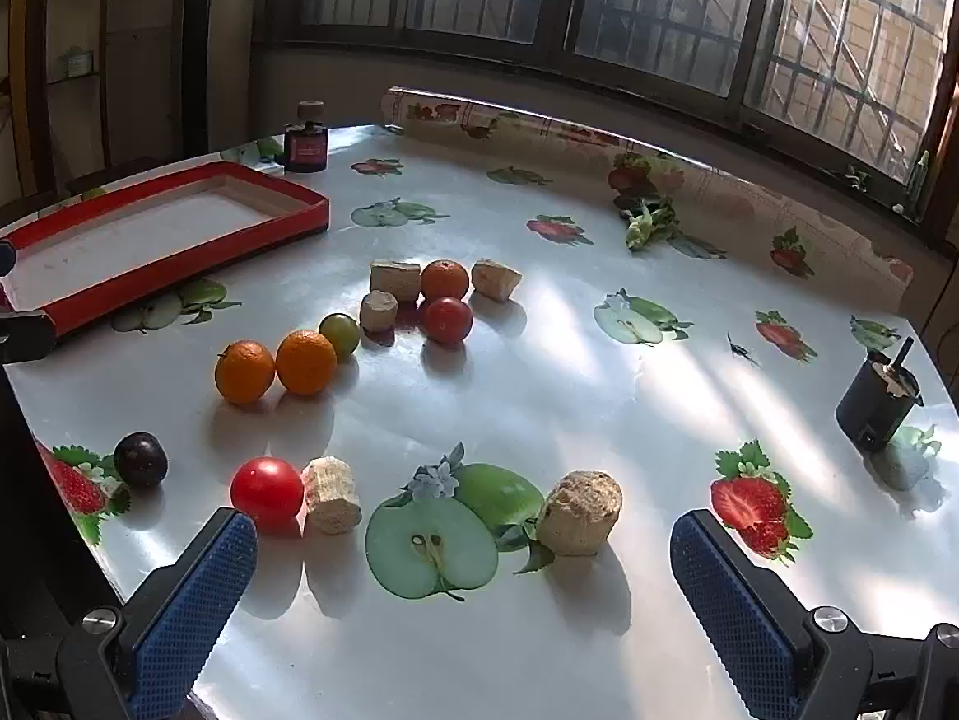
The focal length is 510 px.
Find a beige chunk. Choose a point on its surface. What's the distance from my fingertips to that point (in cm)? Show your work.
Where the fingertips would meet: at (465, 507), depth ≈ 12.9 cm
Beige chunk: at (578, 515), depth ≈ 20.8 cm
Forward = object depth − fingertip depth = 20.8 − 12.9 = 7.9 cm
Right of the fingertips ≈ 5.0 cm
Down from the fingertips ≈ 2.7 cm
Straight-line distance = √(forward² + right² + down²) = √(7.9² + 5.0² + 2.7²) = 9.7 cm
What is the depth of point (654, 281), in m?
0.47
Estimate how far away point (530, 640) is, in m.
0.18
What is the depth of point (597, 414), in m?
0.30
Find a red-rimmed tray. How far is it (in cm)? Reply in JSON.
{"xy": [98, 254], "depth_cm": 37.0}
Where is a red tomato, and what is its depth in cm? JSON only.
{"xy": [267, 489], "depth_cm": 19.5}
